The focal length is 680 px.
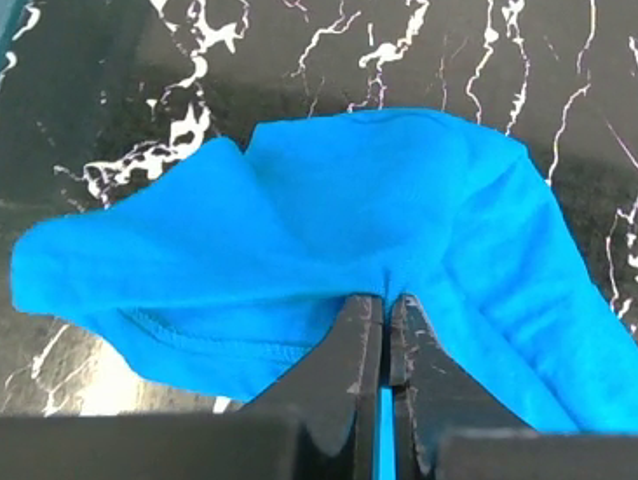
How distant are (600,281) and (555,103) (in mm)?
97

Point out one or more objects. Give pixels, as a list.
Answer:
- teal-blue t-shirt (361,231)

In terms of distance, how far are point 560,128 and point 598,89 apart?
3.1 centimetres

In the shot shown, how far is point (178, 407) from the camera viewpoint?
1.080 ft

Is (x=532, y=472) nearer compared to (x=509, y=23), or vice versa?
(x=532, y=472)

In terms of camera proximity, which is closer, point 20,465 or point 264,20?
point 20,465

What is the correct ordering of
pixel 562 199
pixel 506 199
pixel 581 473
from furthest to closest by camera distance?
pixel 562 199 > pixel 506 199 > pixel 581 473

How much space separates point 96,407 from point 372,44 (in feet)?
0.716

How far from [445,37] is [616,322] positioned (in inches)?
6.69

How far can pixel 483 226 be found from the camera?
32.3cm

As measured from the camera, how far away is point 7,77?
33.2cm

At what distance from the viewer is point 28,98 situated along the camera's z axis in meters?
0.332

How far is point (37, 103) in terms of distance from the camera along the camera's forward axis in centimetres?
33.2

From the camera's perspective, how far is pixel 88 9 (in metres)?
0.335

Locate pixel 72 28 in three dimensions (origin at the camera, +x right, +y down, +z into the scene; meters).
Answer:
(-0.116, -0.100, 0.334)

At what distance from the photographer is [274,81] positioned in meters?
0.338

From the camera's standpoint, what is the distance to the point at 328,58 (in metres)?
0.340

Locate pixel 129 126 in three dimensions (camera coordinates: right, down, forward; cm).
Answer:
(-8.9, -5.4, 33.3)
